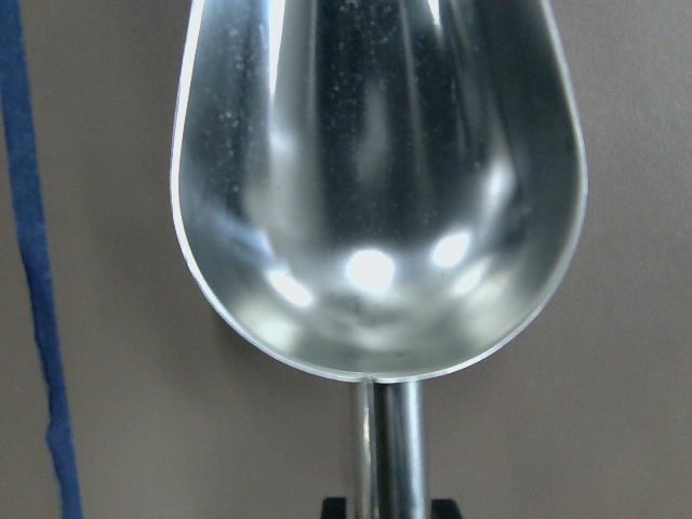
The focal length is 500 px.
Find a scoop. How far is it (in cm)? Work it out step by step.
Position in the image: (378, 177)
Endpoints: (185, 259), (569, 259)
Span in the image = 569 - 185 = 384 px
True span ≈ 11.3 cm
Distance from the camera = focal length × true span / span in the image = 500 × 11.3 / 384 = 14.7 cm
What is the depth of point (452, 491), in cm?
17.4
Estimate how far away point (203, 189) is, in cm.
14.1
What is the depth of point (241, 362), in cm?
16.8
